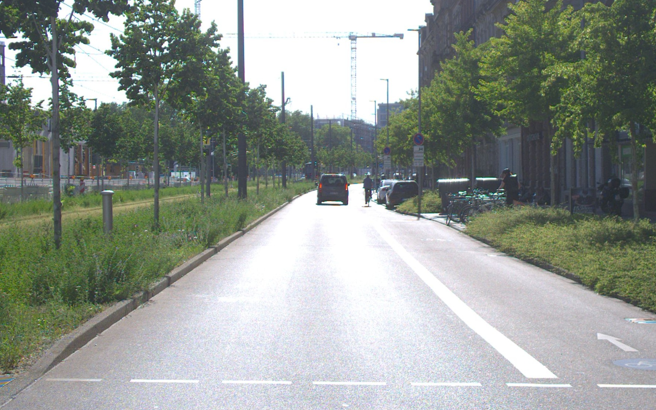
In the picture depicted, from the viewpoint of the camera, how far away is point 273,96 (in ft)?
186

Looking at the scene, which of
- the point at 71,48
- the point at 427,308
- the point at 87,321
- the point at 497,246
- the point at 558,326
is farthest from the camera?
the point at 497,246

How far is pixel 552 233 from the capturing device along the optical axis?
2645 centimetres

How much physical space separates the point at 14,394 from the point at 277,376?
80.2 inches

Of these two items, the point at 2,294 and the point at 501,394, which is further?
the point at 2,294

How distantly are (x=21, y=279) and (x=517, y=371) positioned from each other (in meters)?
5.37

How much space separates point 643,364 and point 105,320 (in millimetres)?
5215

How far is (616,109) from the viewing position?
2543 cm

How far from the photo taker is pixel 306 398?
29.7ft

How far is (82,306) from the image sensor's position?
13.7 meters

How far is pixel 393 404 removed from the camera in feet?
28.8

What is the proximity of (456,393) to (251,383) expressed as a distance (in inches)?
60.1

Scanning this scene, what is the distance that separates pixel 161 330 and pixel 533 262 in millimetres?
13607

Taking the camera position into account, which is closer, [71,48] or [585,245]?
[71,48]

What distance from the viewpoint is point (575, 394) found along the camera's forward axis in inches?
370

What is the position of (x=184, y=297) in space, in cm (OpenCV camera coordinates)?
(-183, 117, 1630)

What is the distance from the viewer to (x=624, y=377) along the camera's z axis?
10.1 m

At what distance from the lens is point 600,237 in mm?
23900

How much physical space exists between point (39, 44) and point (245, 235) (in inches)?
565

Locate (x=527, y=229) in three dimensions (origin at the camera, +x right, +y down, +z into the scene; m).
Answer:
(4.49, 0.56, 28.57)

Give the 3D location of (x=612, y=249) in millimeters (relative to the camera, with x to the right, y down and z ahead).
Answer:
(4878, 764, 21830)

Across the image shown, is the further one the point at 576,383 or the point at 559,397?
the point at 576,383

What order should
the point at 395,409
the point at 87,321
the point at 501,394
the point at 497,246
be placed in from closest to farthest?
the point at 395,409 → the point at 501,394 → the point at 87,321 → the point at 497,246
